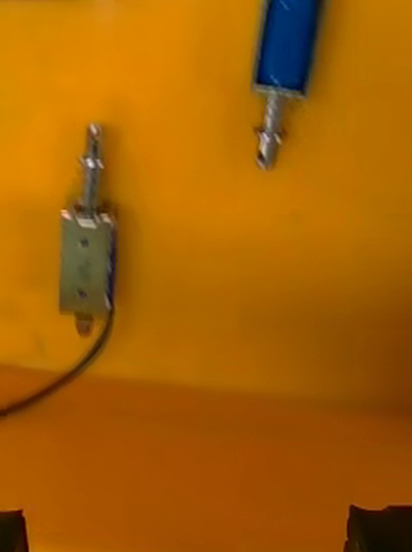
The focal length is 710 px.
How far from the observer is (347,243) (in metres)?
0.208

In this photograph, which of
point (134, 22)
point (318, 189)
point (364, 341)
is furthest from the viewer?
point (364, 341)

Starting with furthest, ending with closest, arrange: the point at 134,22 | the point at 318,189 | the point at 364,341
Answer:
the point at 364,341 → the point at 318,189 → the point at 134,22

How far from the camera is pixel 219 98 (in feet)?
0.622

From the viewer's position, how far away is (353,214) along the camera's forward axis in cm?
20.5

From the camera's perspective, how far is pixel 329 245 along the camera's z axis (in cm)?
20.9

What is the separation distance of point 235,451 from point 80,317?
0.059m

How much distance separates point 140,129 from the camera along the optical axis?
19.3 cm

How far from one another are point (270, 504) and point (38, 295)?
0.290ft

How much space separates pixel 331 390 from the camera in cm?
23.0

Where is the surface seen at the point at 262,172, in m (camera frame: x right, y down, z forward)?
(0.016, -0.029, 0.199)

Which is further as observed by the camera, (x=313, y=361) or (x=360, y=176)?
(x=313, y=361)

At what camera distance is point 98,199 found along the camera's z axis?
195 mm

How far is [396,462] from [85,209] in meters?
0.117

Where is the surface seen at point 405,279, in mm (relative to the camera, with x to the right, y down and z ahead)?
(59, 1, 214)

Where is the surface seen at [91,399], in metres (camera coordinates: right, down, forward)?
(-0.035, 0.037, 0.219)

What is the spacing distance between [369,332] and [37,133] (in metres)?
0.115

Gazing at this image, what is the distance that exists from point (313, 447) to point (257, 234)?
6.5 cm

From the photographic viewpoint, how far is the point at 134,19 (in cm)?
18.0

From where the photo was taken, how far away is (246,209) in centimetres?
20.4

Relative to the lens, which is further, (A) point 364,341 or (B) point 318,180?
(A) point 364,341

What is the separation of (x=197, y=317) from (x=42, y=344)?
0.161 feet
